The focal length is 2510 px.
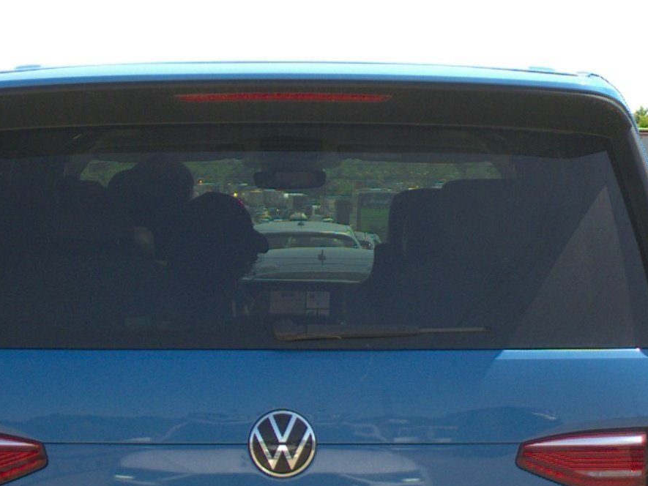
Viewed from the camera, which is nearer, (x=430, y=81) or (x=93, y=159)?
(x=93, y=159)

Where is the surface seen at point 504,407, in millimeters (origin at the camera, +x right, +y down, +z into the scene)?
(345, 313, 4804)

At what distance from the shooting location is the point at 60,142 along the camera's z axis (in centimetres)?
496

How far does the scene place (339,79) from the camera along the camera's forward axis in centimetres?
533

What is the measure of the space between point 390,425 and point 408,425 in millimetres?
37

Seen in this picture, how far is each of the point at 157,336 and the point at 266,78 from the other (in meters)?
0.63

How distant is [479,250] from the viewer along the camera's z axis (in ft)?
16.4

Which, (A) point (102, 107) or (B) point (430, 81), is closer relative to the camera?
(A) point (102, 107)

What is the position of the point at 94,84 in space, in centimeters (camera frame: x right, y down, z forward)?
(-51, -35, 563)

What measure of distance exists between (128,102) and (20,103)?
0.23 metres

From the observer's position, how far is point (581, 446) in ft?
15.7

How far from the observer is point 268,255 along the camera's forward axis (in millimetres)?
5312

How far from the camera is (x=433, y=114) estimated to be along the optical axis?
15.9ft

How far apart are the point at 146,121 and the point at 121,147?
11 centimetres

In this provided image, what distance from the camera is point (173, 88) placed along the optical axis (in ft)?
16.4

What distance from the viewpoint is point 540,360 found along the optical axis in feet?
15.9

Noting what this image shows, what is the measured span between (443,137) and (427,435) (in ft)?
1.93

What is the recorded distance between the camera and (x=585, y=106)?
4837mm

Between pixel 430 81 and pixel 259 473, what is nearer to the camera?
pixel 259 473

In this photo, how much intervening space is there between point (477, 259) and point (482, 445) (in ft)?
1.29

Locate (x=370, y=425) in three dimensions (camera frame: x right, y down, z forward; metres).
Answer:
(0.09, 0.35, 4.84)
